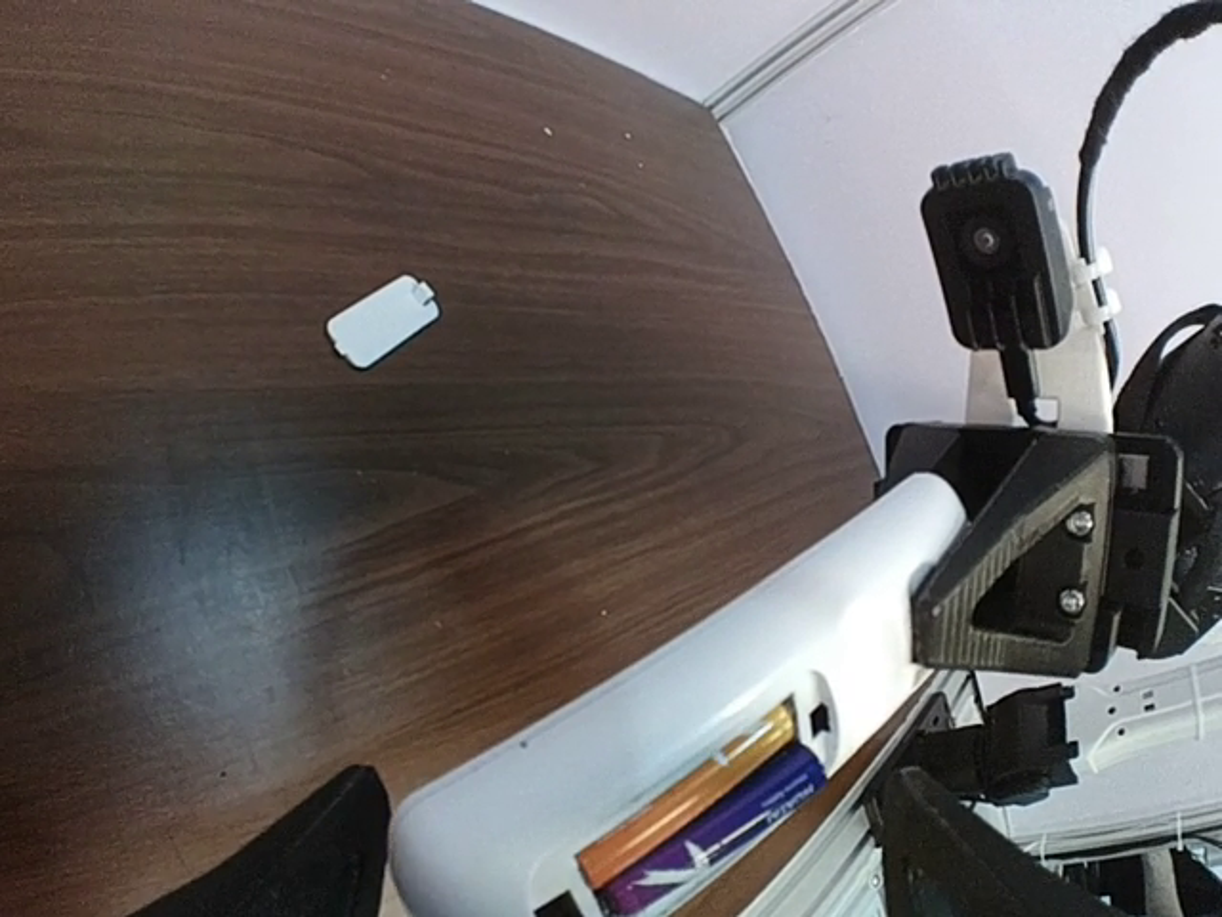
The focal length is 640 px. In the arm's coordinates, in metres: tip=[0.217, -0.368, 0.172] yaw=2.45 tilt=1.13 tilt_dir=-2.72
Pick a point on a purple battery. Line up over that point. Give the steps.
Purple battery: pixel (791, 778)
Spot straight below the gripper: (634, 811)
Offset right in the image ≈ 0.022 m
Offset up in the image ≈ 0.005 m
Image right, in the arm's axes = (cos(yaw), sin(yaw)) = (cos(2.45), sin(2.45)) = (-0.770, 0.638)
Image up, in the arm's axes = (-sin(yaw), cos(yaw)) = (-0.638, -0.770)
Move = offset right × image right + offset up × image up = 0.022 × (-0.770, 0.638) + 0.005 × (-0.638, -0.770) = (-0.020, 0.010) m
New position = tip + move = (0.217, -0.368) + (-0.020, 0.010) = (0.197, -0.358) m
Length of the move = √((-0.020)² + 0.010²) = 0.022 m
Lined up to begin with (within 0.02 m)? 0.022 ≥ 0.02, so no
